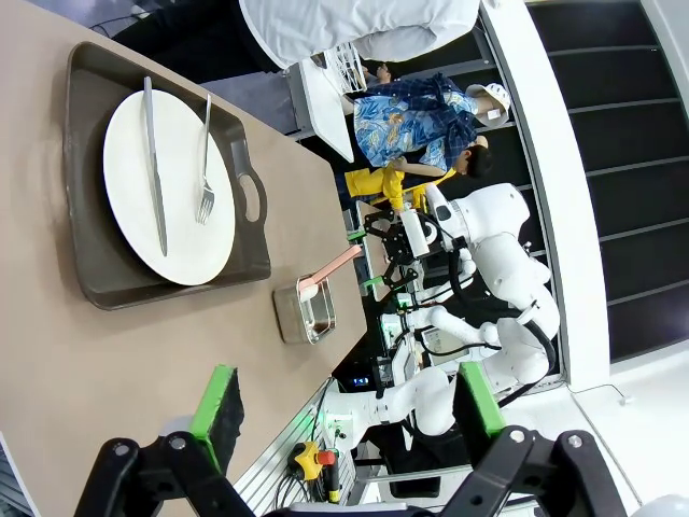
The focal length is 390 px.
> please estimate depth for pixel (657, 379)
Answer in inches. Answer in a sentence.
From the viewpoint of this photo, pixel (657, 379) is 139.4 inches away.
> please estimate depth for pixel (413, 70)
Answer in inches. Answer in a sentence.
From the viewpoint of this photo, pixel (413, 70) is 179.5 inches away.
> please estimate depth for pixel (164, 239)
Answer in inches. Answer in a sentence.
From the viewpoint of this photo, pixel (164, 239) is 16.5 inches away.
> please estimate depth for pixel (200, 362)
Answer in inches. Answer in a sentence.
From the viewpoint of this photo, pixel (200, 362) is 18.1 inches away.
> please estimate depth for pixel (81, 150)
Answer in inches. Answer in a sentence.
From the viewpoint of this photo, pixel (81, 150) is 12.8 inches away.
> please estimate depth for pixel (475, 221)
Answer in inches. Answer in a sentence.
From the viewpoint of this photo, pixel (475, 221) is 26.7 inches away.
